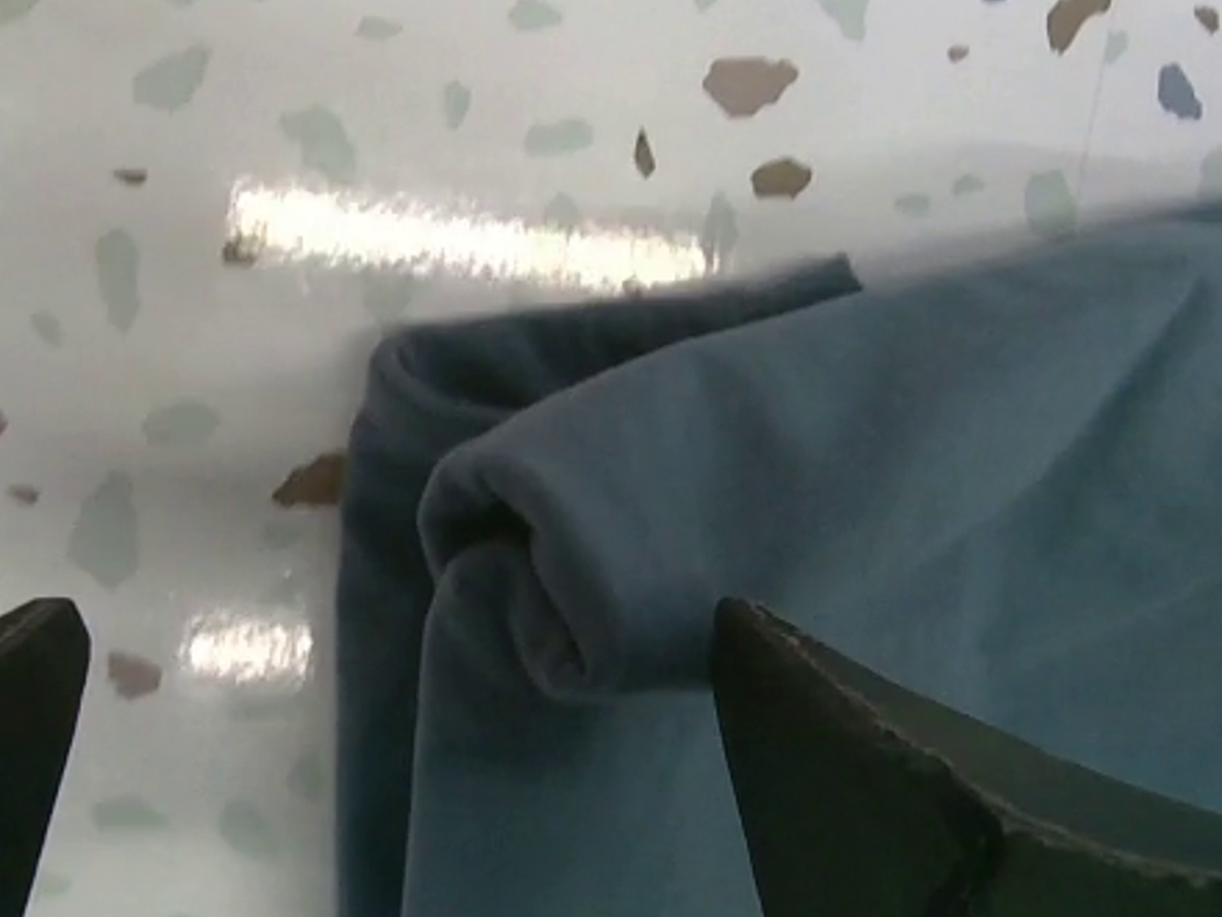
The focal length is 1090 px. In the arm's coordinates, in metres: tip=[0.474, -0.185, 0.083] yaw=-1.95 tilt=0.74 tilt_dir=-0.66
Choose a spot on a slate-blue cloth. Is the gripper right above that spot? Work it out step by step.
Slate-blue cloth: at (1026, 479)
Spot straight below the gripper: (324, 525)
Offset right in the image ~ 0.131 m
Offset up in the image ~ 0.010 m
Image right, in the arm's axes = (cos(yaw), sin(yaw)) = (cos(-1.95), sin(-1.95)) = (-0.370, -0.929)
Image up, in the arm's axes = (-sin(yaw), cos(yaw)) = (0.929, -0.370)
Move = offset right * image right + offset up * image up = 0.131 * (-0.370, -0.929) + 0.010 * (0.929, -0.370) = (-0.039, -0.125) m
Goal = tip + move = (0.474, -0.185) + (-0.039, -0.125) = (0.435, -0.310) m
Distance to move = sqrt((-0.039)**2 + (-0.125)**2) = 0.131 m
Lined up (within 0.02 m)? 0.131 >= 0.02, so no
